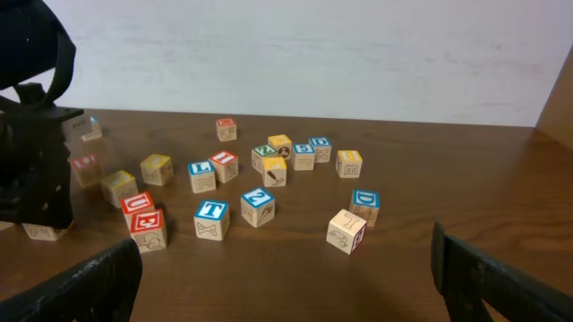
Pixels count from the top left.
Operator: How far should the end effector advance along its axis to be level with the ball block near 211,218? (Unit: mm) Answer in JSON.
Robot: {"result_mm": 178}
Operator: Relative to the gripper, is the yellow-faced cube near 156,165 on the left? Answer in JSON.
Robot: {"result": true}
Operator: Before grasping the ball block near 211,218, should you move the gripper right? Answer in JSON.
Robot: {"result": false}
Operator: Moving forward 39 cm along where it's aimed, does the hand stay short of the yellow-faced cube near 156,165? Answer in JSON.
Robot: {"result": false}
